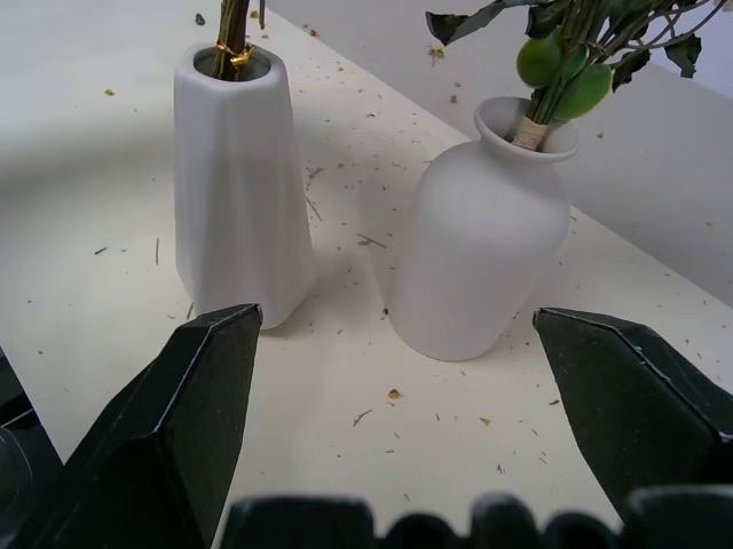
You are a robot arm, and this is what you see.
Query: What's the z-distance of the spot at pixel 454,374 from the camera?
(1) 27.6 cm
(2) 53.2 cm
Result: 1
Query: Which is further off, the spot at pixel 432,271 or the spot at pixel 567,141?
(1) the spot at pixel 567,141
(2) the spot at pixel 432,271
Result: 2
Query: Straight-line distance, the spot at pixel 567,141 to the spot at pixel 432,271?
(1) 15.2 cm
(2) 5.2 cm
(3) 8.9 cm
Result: 3
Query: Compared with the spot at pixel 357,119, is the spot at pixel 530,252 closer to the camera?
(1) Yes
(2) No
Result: 1
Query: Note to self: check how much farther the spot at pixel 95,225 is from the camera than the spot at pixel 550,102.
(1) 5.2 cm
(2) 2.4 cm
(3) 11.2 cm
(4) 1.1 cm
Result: 3
